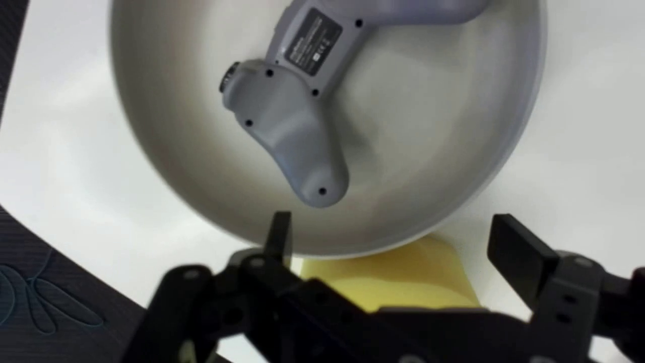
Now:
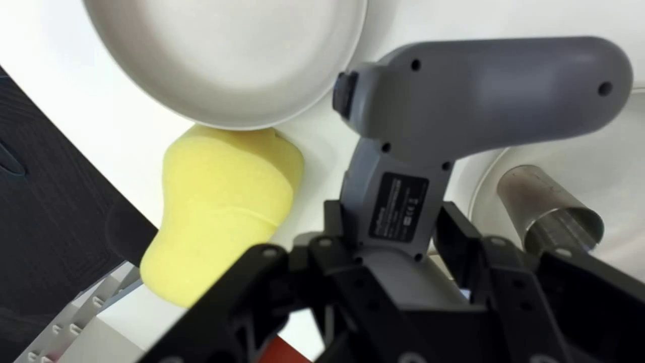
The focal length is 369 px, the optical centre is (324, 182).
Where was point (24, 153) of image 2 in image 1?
[101, 300]
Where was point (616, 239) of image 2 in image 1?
out of view
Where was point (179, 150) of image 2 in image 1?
hidden
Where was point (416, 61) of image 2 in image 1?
moved
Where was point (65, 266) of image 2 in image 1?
out of view
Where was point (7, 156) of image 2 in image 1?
[86, 307]
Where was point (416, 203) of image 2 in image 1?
moved
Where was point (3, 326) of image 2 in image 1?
out of view
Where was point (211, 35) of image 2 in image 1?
hidden
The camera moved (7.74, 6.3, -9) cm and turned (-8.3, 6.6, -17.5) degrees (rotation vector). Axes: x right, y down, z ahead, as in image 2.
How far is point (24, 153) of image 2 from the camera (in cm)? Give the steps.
In image 1: (101, 300)
Lens distortion: small
Without the rotation = (101, 300) rotated by (8.3, -6.6, 17.5) degrees = (25, 169)
Disparity in y = 169 - 153 = 16 px
Pixels from centre = 169 - 182 = -13 px
Depth = (focal length × move down - pixels from centre × move ahead) / disparity = (369 × 6.3 - (-13) × (-9)) / 16 = (2324.7 - 117) / 16 = 2207.7 / 16 = 138.0 cm
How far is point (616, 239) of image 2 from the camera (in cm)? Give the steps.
In image 1: out of view, so can't triangulate
Depth ≈ 38.5 cm
